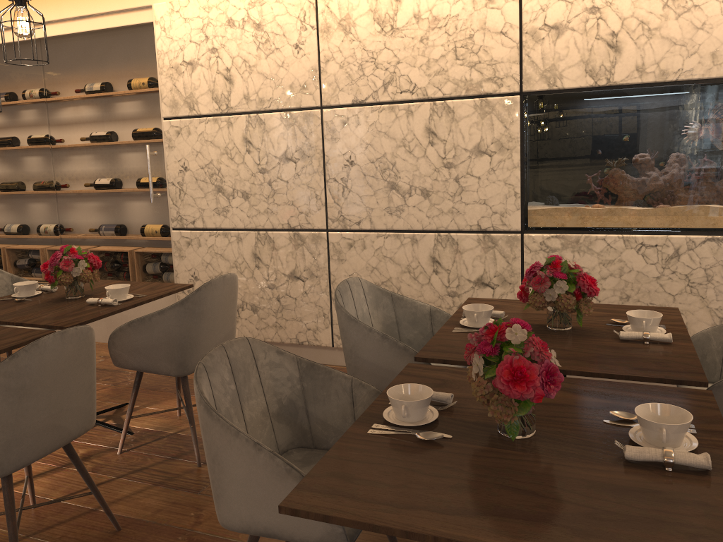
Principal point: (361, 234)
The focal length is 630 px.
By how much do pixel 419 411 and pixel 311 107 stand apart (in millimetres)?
2760

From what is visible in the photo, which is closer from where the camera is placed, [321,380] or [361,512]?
[361,512]

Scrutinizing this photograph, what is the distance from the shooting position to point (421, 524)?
1.19m

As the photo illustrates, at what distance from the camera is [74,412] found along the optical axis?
224cm

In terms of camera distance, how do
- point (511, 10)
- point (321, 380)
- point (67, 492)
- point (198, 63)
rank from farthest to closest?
1. point (198, 63)
2. point (511, 10)
3. point (67, 492)
4. point (321, 380)

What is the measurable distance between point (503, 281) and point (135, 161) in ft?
9.19

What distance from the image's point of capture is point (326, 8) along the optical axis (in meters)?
3.88

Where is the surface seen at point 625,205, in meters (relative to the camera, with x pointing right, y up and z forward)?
(1.45, 0.16, 3.42)

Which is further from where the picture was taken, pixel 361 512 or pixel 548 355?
pixel 548 355

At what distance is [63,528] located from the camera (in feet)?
8.08

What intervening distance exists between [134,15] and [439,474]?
4152 millimetres

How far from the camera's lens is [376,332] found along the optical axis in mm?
2459

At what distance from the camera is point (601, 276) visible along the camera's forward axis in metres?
3.50

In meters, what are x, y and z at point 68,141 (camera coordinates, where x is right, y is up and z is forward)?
(-2.27, 0.72, 4.85)

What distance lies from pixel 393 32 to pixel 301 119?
803mm

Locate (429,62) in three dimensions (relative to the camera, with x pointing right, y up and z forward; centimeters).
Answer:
(40, 102, 369)

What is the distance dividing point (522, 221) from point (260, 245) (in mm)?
1761

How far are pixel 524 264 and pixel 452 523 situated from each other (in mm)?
2602

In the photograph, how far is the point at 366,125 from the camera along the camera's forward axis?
3.89 m

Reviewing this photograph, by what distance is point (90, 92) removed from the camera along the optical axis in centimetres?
471

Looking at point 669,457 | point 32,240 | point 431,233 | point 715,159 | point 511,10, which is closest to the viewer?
point 669,457

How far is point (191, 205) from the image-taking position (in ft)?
14.6
